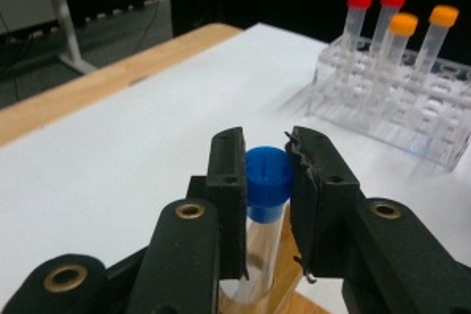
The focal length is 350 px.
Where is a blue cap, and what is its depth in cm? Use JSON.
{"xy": [268, 165], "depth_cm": 9.3}
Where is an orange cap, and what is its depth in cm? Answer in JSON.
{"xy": [403, 21], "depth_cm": 29.2}
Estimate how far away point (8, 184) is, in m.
0.289
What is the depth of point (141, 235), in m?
0.255
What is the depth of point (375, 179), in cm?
31.0
